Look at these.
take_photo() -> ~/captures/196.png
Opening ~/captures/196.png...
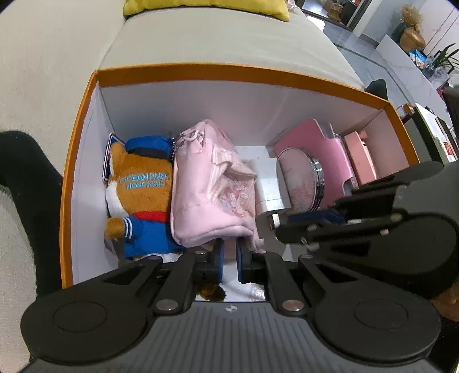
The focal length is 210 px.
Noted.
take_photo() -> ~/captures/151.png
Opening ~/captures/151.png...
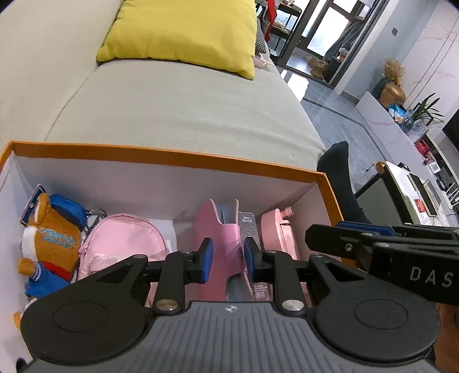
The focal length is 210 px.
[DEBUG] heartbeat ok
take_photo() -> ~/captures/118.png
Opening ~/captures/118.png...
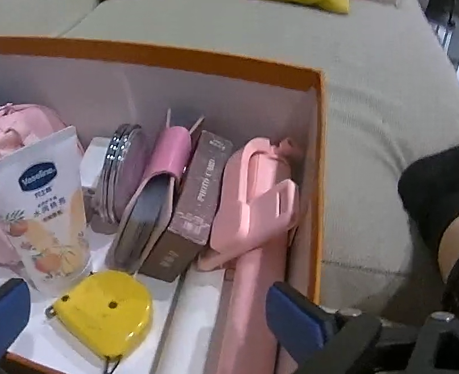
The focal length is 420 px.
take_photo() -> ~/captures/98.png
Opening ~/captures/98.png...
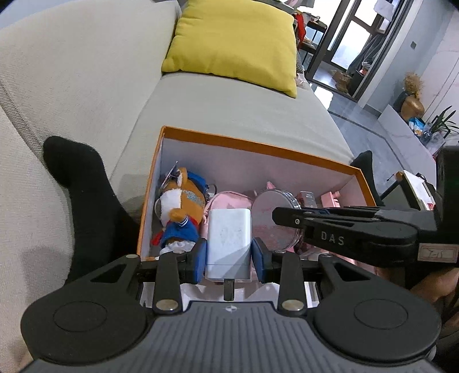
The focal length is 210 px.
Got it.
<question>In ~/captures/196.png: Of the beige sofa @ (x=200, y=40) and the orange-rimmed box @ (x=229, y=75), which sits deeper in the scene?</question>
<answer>beige sofa</answer>
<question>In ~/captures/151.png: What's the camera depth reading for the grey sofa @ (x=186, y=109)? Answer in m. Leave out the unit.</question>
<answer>0.381</answer>
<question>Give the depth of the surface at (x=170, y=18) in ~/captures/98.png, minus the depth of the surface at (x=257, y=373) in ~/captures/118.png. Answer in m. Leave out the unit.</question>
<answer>0.368</answer>
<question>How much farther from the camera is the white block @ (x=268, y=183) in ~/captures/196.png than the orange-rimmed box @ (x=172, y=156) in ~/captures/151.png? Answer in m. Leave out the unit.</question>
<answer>0.039</answer>
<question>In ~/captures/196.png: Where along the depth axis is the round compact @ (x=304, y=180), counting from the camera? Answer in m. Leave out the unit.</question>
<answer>0.189</answer>
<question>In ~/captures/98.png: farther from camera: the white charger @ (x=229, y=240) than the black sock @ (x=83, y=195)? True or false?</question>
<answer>false</answer>
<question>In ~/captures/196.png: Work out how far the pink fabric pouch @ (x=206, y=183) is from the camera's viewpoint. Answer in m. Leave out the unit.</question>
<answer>0.142</answer>
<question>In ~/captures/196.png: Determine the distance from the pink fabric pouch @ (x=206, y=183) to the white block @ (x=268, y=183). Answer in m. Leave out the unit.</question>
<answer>0.075</answer>
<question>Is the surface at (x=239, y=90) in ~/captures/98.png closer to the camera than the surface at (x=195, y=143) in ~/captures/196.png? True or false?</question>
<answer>false</answer>
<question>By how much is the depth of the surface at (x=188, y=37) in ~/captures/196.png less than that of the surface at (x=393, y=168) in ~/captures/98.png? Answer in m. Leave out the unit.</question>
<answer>1.323</answer>
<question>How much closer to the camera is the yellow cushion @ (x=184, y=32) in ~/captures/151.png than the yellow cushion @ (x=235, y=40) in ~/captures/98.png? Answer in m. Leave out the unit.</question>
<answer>0.132</answer>
